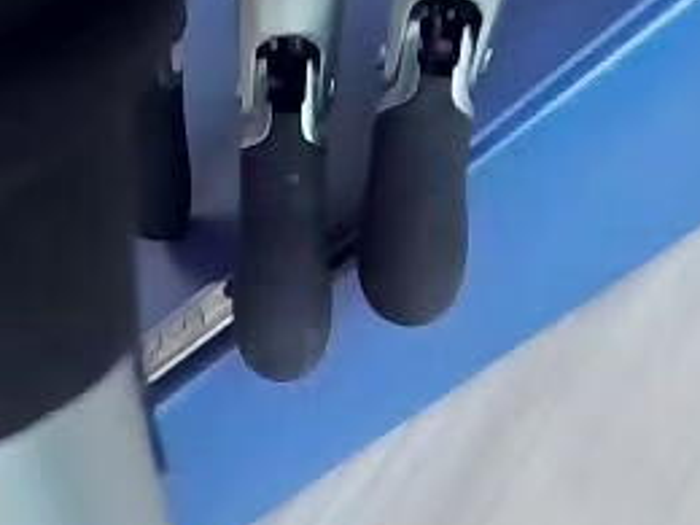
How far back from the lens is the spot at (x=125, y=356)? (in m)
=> Close to 0.061 m.
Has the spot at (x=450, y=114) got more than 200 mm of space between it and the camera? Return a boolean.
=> False
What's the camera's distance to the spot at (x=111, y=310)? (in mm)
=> Its depth is about 58 mm.
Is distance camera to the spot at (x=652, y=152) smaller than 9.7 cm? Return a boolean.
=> False
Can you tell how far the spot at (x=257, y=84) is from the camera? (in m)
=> I'd estimate 0.126 m.
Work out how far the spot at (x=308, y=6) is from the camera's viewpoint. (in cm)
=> Close to 12.1 cm.
